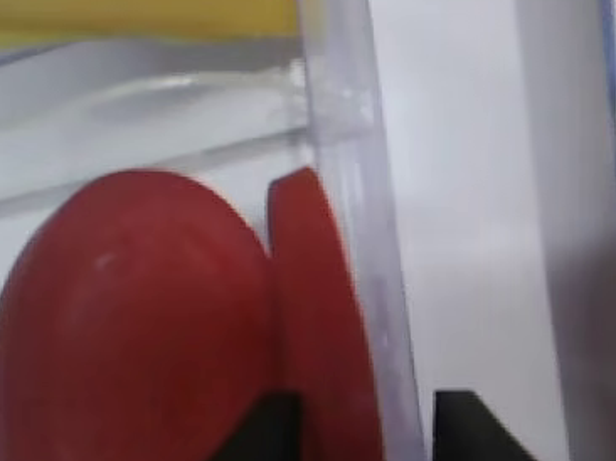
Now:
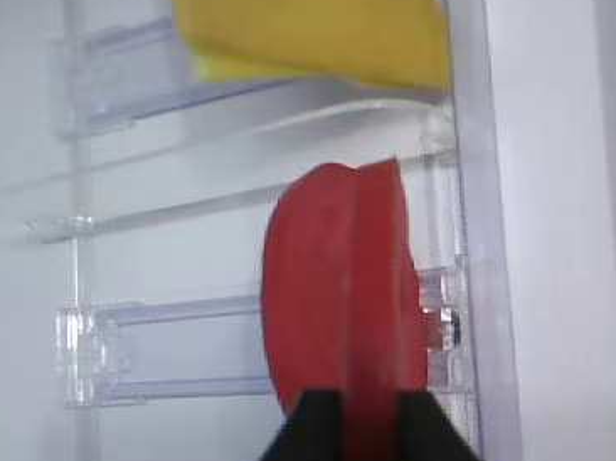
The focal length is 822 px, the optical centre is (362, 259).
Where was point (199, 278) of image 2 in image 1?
hidden
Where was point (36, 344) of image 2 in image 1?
out of view
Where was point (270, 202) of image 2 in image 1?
hidden
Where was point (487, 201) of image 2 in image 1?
[374, 193]
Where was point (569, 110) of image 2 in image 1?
[476, 63]
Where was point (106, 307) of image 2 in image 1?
out of view
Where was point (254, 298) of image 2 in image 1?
hidden
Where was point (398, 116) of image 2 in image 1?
[251, 79]
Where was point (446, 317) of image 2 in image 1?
hidden
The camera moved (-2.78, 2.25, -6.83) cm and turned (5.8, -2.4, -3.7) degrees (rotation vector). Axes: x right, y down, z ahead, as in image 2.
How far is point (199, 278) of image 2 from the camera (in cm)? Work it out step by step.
Match in image 1: hidden, so can't triangulate
Depth ≈ 30.8 cm
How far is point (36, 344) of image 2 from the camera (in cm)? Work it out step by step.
Match in image 1: out of view, so can't triangulate
Depth ≈ 34.6 cm
